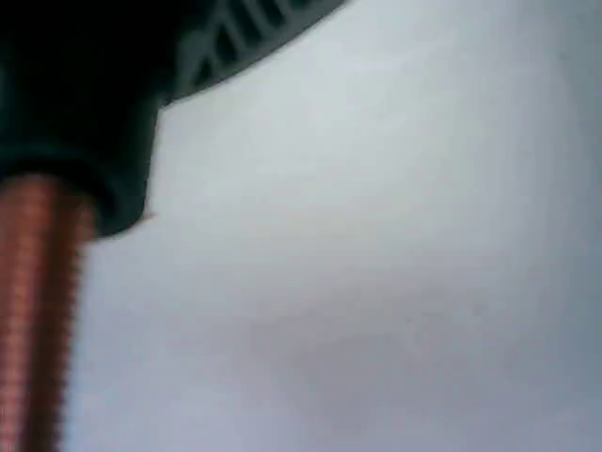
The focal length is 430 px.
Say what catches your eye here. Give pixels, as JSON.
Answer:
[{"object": "black sleeve", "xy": [75, 104]}]

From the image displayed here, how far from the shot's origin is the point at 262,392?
0.224 m
